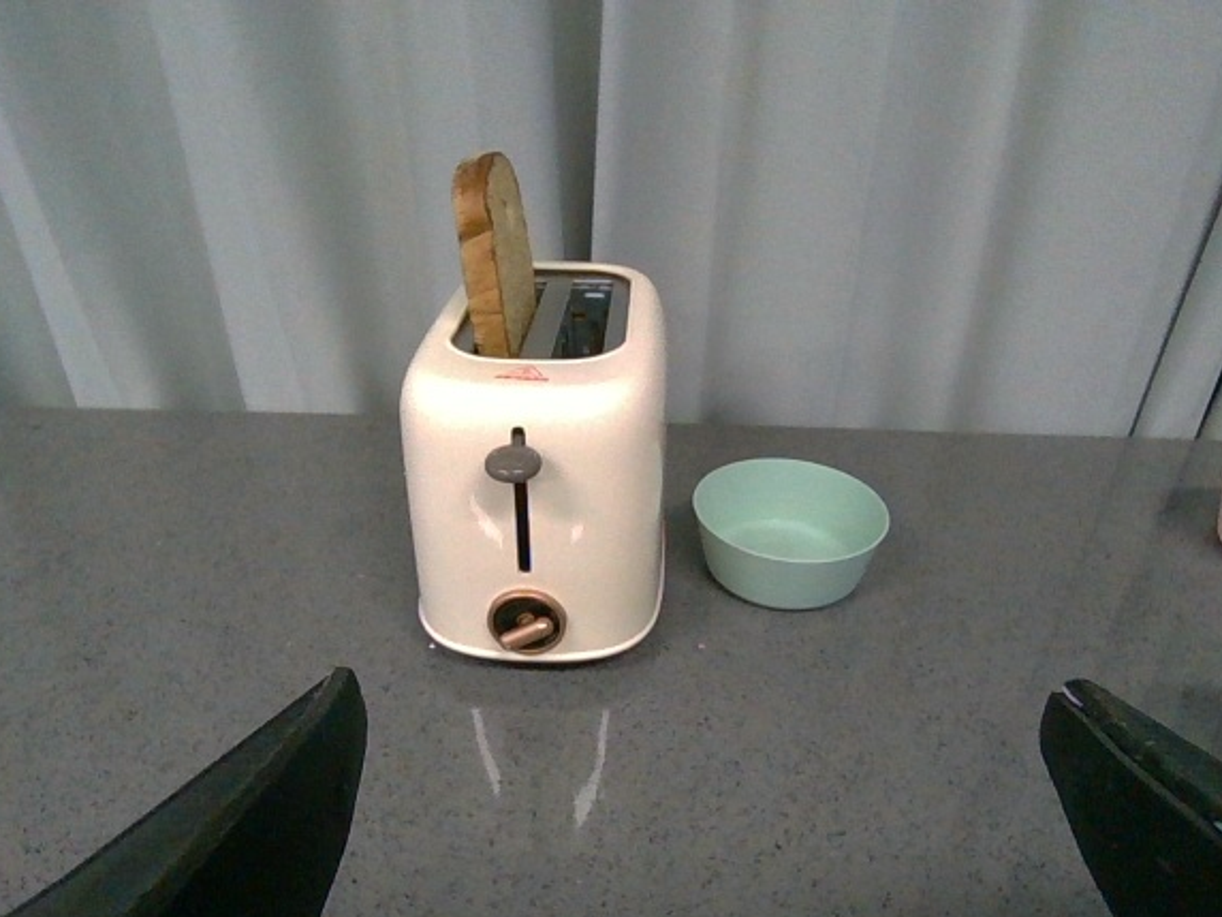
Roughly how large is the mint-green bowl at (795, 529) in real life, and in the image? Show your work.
Real span ≈ 11.3 cm
Opposite edges: (701, 533), (885, 533)
Span in pixels = 885 - 701 = 184 px
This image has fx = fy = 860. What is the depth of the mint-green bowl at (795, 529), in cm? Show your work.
Depth = focal length * real span / span in pixels = 860 * 11.3 / 184 = 52.8 cm
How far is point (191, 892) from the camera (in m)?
0.067
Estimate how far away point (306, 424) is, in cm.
72.0
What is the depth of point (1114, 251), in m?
0.645
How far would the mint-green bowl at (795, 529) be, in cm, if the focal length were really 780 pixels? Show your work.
Depth = focal length * real span / span in pixels = 780 * 11.3 / 184 = 47.9 cm
